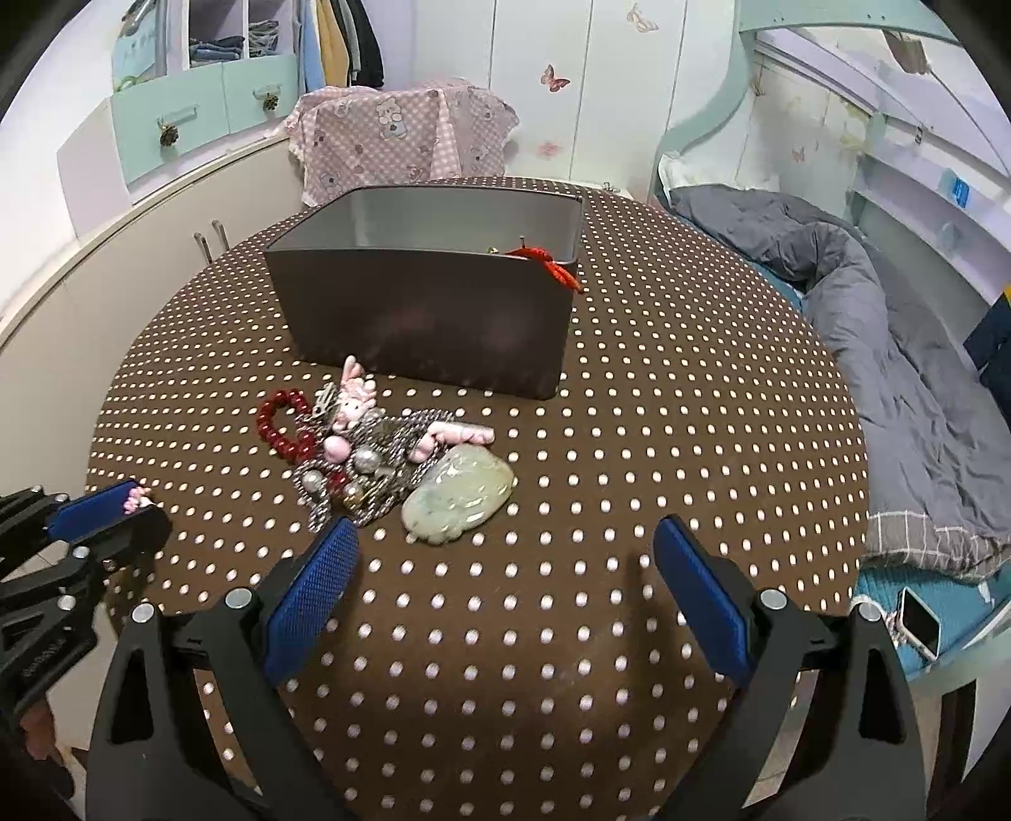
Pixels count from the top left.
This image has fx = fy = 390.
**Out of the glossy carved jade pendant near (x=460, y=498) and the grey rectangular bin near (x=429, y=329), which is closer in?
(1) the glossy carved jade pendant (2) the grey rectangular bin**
(1)

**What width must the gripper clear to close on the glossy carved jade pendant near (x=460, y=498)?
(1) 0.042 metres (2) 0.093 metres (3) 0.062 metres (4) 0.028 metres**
(4)

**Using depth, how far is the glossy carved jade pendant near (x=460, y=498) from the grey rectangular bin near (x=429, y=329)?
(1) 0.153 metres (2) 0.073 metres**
(2)

